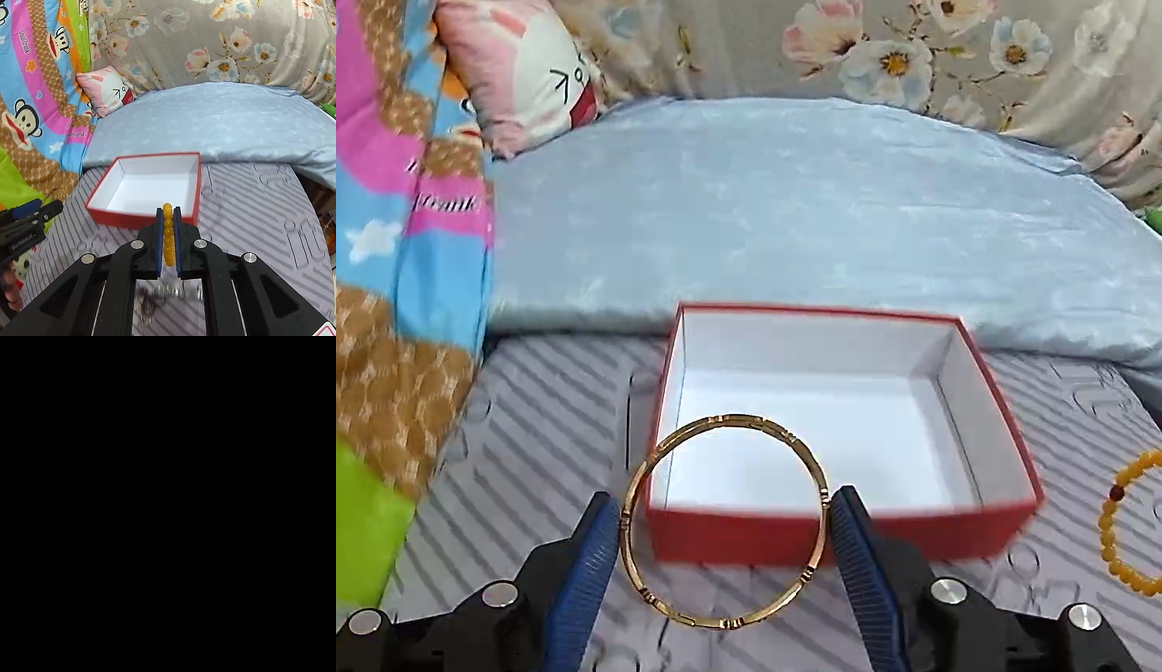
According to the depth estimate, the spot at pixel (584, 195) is 59.5 centimetres from the camera.
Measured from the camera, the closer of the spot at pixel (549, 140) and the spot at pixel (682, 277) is the spot at pixel (682, 277).
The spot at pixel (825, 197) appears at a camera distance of 63.7 centimetres.
